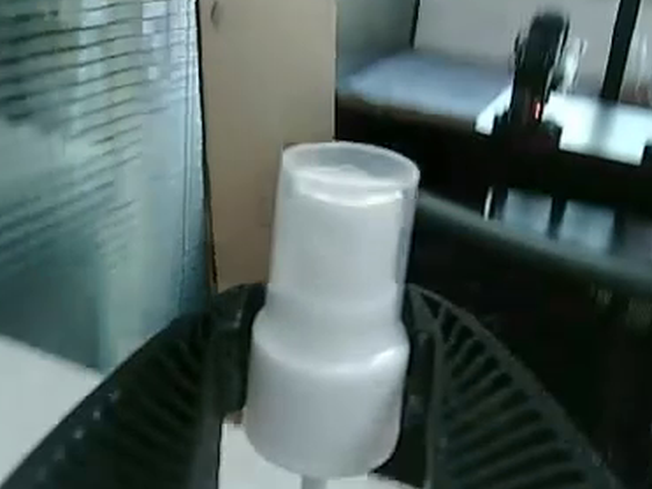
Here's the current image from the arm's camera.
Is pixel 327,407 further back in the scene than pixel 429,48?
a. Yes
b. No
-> b. No
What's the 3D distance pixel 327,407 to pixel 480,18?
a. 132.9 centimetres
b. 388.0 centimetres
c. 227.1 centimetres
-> c. 227.1 centimetres
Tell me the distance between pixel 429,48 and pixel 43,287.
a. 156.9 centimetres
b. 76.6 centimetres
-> a. 156.9 centimetres
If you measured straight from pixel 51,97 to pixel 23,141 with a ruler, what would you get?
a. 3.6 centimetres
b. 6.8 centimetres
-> b. 6.8 centimetres
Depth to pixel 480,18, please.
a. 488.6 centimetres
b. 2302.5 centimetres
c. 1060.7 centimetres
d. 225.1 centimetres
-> d. 225.1 centimetres
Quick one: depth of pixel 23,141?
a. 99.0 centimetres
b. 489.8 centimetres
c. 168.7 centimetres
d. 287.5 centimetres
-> a. 99.0 centimetres
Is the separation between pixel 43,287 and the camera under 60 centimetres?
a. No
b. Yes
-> a. No
